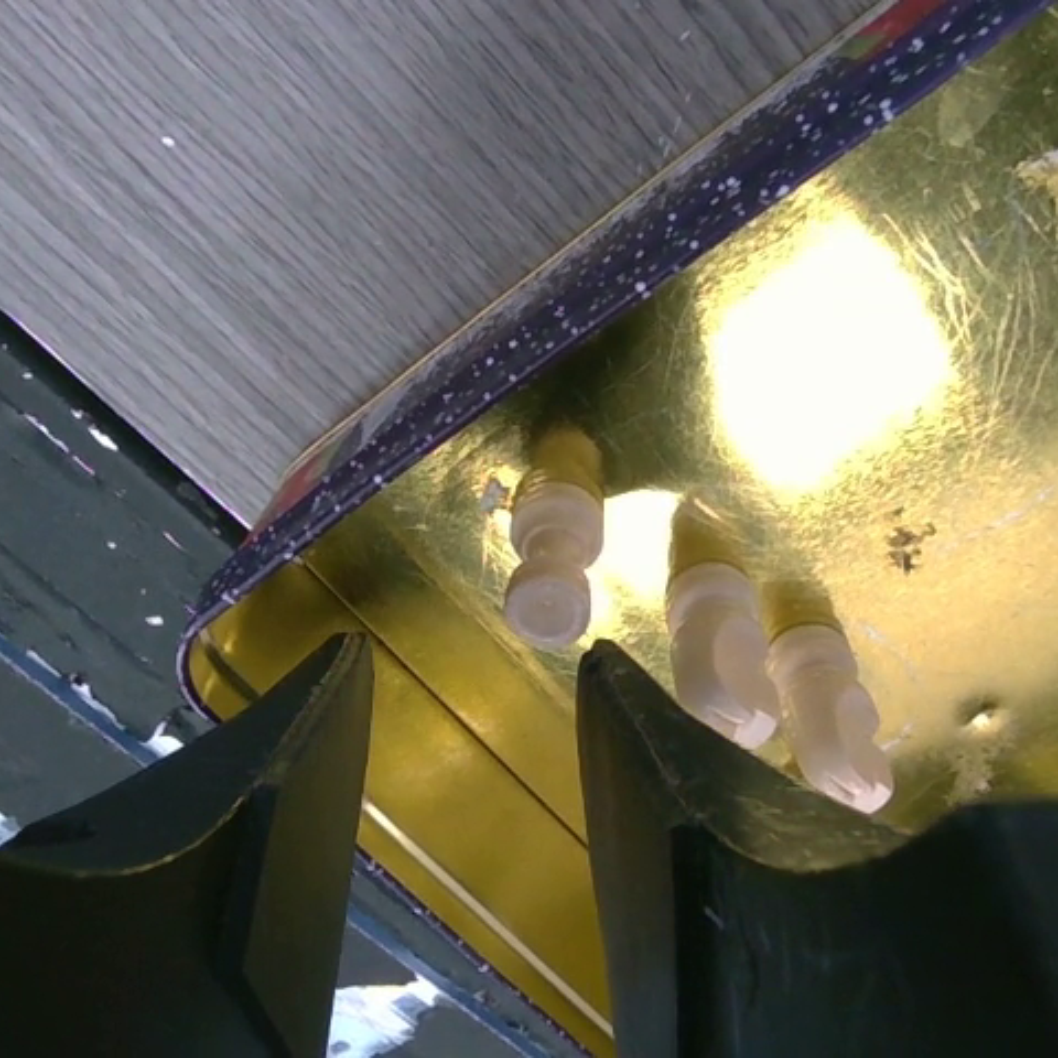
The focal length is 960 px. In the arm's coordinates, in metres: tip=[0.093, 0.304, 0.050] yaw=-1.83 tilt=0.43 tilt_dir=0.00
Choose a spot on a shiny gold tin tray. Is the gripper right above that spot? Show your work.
Shiny gold tin tray: at (977, 375)
Where the gripper would land: (494, 545)
Gap right in the picture ≈ 0.080 m
Gap up in the picture ≈ 0.037 m
Picture right, in the arm's axes = (cos(yaw), sin(yaw)) = (cos(-1.83), sin(-1.83)) = (-0.256, -0.967)
Picture up, in the arm's axes = (-sin(yaw), cos(yaw)) = (0.967, -0.256)
Move = gap right · picture right + gap up · picture up = 0.080 · (-0.256, -0.967) + 0.037 · (0.967, -0.256) = (0.015, -0.087) m
Target = tip + move = (0.093, 0.304) + (0.015, -0.087) = (0.108, 0.217) m
Distance to move = √(0.015² + (-0.087)²) = 0.088 m
Lined up (within 0.02 m)? 0.088 ≥ 0.02, so no
